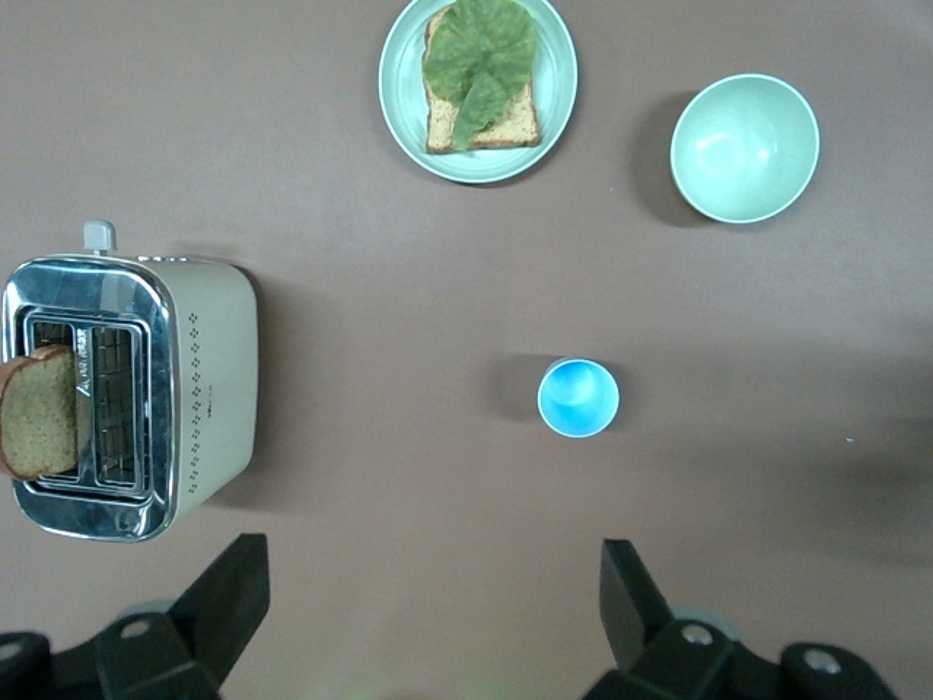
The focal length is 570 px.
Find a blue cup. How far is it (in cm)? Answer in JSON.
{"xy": [578, 393], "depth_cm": 61.5}
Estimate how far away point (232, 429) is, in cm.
58.3
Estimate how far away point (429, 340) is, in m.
0.629
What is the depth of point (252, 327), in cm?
61.0
